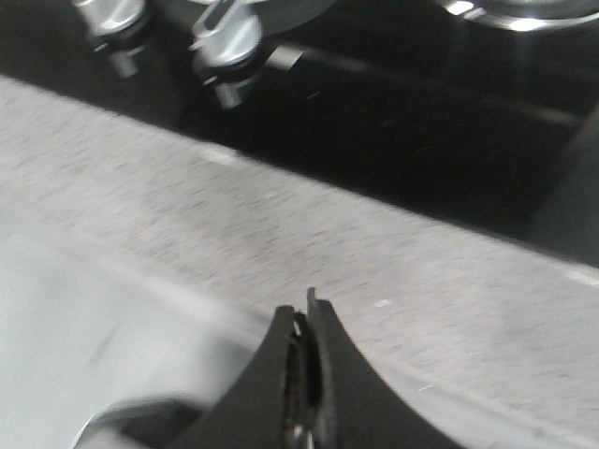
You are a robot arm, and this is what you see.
### depth from camera for pixel (420, 26)
Measure in centimetres. Answer in JSON.
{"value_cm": 32}

### From the viewpoint of this shot, is pixel (213, 49) under 10 cm away? Answer in JSON.
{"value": false}

### depth from camera for pixel (426, 374)
Measure in centimetres. Answer in JSON.
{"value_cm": 24}

### How far is pixel (139, 75) from where the picture was taken, in centimetres? Answer in JSON.
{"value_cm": 33}

### Estimate the distance from the camera to pixel (438, 95). Measure in centimetres. Answer in JSON.
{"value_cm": 30}

### What depth does the camera see pixel (259, 102) at, in centimetres? Answer in JSON.
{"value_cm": 31}

